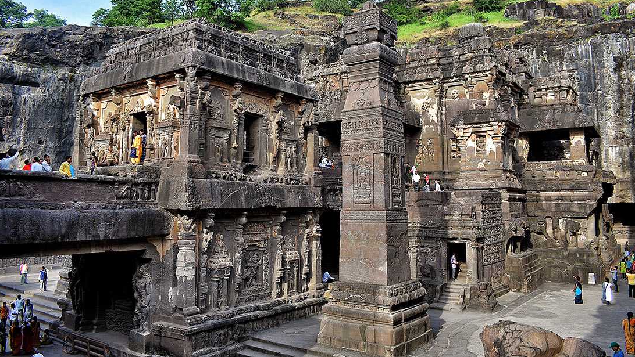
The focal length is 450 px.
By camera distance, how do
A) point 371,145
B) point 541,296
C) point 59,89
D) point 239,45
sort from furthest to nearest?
point 59,89
point 541,296
point 239,45
point 371,145

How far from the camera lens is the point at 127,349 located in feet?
37.3

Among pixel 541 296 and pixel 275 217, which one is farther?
pixel 541 296

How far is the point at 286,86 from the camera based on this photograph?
14.1 metres

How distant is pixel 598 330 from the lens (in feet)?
39.3

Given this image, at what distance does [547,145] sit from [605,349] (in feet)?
65.9

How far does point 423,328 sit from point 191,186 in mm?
6181

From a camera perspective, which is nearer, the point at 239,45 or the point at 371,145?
the point at 371,145

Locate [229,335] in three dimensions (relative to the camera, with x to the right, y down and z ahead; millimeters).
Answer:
(-2214, 3986, 11479)

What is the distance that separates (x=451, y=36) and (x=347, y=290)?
42.3 m

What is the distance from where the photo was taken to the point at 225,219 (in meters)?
12.1

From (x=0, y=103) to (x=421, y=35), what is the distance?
41357mm

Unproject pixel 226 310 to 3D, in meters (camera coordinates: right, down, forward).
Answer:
(-2.36, 3.44, 11.78)

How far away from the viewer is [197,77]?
37.8 ft

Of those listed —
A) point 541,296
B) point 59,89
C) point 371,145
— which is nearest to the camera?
point 371,145

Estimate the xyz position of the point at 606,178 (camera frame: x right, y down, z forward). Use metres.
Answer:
(13.77, 0.00, 21.66)

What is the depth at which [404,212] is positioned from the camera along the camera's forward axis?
9.65m

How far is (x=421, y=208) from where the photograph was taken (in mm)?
16897

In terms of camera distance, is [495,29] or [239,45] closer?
[239,45]

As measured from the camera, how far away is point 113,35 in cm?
3203

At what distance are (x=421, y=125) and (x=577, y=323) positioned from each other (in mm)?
12169

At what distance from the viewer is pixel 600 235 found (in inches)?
866

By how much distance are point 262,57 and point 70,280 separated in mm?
8645
